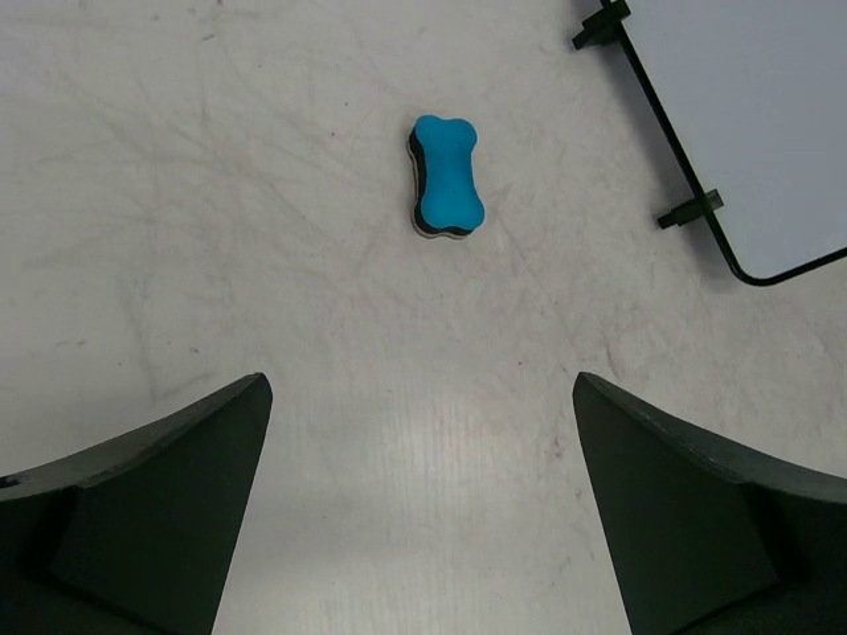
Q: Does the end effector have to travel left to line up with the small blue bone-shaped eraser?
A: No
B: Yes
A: A
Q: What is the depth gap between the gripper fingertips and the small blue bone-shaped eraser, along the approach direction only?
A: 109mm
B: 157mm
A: B
